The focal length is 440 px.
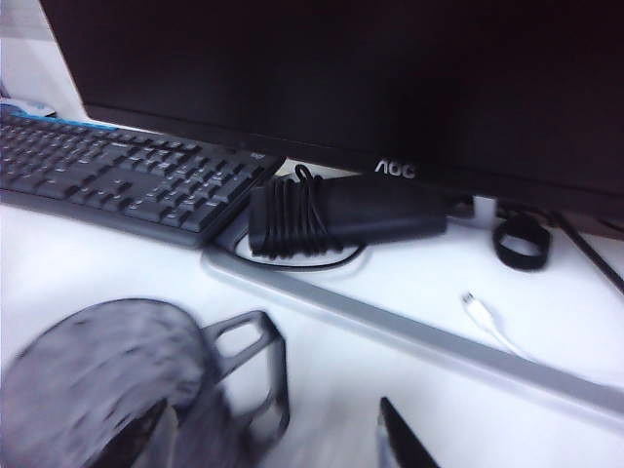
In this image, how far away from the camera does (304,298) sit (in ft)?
0.986

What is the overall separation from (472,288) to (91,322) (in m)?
0.231

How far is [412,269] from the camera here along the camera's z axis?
0.319 meters

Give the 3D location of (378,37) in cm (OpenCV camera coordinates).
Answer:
(2.9, -9.3, 21.2)

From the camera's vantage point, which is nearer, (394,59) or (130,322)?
(130,322)

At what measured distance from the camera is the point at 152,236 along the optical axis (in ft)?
1.169

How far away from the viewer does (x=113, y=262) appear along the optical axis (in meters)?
0.358

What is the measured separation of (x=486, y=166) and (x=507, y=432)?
0.135 meters

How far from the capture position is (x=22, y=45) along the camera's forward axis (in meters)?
0.622

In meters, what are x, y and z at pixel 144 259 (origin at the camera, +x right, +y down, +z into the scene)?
(-0.138, 0.022, 0.356)

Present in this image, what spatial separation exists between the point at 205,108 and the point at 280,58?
0.256 ft

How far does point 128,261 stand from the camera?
35.8 centimetres

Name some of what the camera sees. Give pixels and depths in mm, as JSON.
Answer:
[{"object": "black cup", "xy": [102, 380], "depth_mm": 153}, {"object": "keyboard", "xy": [127, 180], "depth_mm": 403}]

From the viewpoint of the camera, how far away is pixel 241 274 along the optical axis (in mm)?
323

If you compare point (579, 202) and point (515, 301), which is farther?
point (515, 301)

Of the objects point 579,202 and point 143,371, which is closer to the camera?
point 143,371

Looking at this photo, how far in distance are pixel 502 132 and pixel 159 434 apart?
7.66 inches

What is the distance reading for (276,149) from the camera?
0.292 metres
